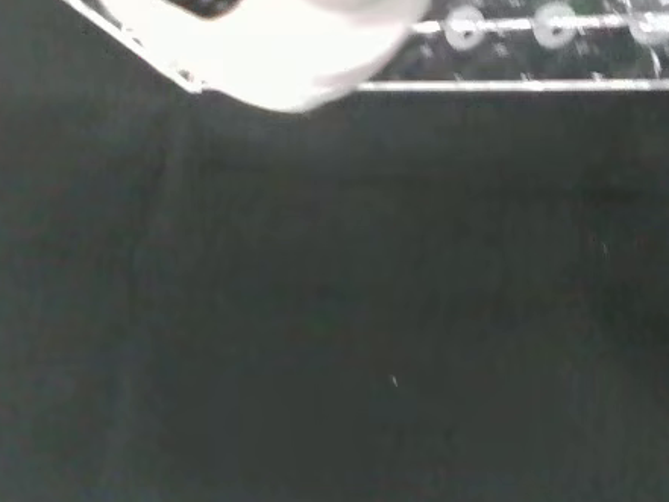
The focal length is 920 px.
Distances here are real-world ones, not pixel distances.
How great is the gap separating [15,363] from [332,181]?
0.112m

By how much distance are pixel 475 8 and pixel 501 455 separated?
0.113m

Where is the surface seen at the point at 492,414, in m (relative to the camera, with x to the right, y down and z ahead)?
(0.037, 0.039, 0.218)

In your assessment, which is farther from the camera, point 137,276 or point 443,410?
point 137,276

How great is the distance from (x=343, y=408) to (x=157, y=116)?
0.361ft

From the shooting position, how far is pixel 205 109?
27.6cm

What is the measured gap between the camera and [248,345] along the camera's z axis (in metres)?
0.251

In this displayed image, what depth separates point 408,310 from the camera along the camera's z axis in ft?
0.767

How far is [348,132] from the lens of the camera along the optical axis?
0.254 meters

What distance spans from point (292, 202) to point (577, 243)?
0.261ft

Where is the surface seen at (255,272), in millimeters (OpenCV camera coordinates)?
(-22, 6, 255)

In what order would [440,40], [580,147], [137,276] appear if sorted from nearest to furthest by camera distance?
[580,147], [440,40], [137,276]

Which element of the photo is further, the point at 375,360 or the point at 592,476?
the point at 375,360

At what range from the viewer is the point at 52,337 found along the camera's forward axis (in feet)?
0.914

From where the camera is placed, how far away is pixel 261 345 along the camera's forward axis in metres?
0.249

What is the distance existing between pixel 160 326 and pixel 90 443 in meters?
0.038

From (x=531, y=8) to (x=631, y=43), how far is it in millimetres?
26

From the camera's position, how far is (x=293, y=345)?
0.245 metres

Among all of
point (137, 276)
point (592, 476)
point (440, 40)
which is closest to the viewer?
point (592, 476)

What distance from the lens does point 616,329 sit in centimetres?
21.1

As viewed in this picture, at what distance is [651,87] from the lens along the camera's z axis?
0.222 metres

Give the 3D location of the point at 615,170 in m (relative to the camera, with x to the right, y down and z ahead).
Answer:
(0.067, -0.019, 0.221)

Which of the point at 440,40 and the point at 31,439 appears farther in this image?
the point at 31,439
